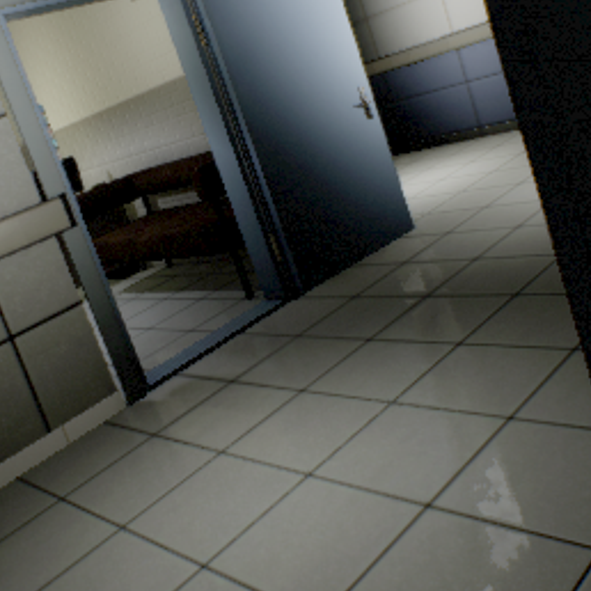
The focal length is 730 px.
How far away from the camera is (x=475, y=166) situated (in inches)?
263

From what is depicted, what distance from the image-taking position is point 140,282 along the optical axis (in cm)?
666

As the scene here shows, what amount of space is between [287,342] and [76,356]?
1.10 meters

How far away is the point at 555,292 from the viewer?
137 inches

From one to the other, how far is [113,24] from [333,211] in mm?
2844

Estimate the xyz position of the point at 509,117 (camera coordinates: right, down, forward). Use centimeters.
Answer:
(217, -187, 769)

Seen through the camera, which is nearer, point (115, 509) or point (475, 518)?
point (475, 518)

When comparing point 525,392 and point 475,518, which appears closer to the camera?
point 475,518

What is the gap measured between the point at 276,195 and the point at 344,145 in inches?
26.4

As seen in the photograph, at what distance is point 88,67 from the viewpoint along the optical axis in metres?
6.52

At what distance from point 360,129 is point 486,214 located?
1032mm

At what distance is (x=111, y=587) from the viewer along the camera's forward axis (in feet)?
7.80

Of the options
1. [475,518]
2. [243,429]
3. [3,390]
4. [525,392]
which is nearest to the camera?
[475,518]

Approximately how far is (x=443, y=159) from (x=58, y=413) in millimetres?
5155

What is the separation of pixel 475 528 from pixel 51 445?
2.18 metres

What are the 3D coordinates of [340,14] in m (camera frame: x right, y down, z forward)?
(0.28, -1.86, 4.72)

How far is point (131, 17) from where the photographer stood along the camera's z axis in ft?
19.0

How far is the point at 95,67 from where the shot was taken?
645 centimetres

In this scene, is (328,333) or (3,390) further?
(328,333)

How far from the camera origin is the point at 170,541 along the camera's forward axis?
2.52 m

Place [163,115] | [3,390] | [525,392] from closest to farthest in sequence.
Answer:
[525,392]
[3,390]
[163,115]

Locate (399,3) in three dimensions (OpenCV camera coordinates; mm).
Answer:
(1106, -3209, 7881)

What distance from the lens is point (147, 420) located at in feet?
11.7
